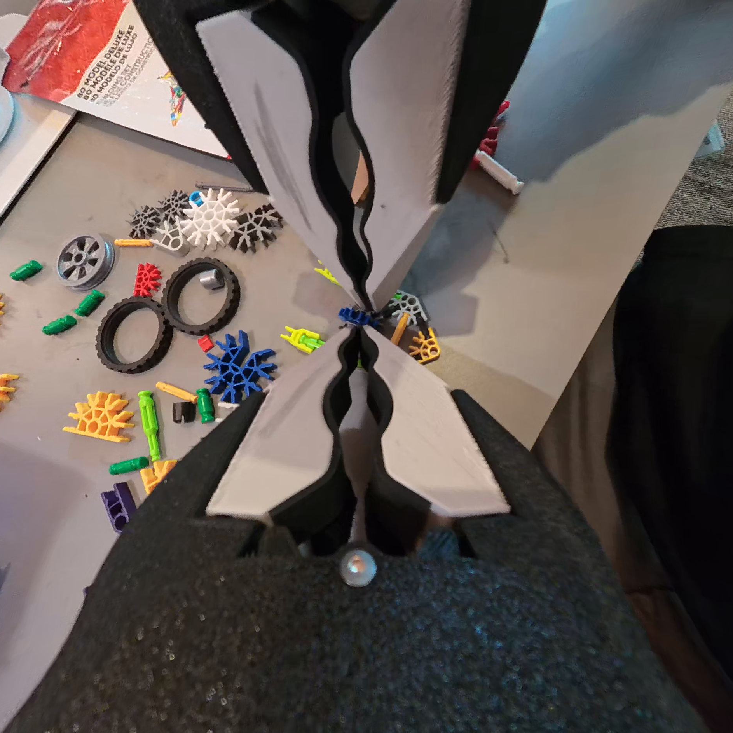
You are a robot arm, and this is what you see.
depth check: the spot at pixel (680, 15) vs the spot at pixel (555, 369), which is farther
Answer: spot at pixel (680, 15)
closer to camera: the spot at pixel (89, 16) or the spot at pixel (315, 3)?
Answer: spot at pixel (315, 3)
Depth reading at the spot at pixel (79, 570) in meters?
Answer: 0.154
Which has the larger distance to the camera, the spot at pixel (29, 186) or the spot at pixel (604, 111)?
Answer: spot at pixel (29, 186)
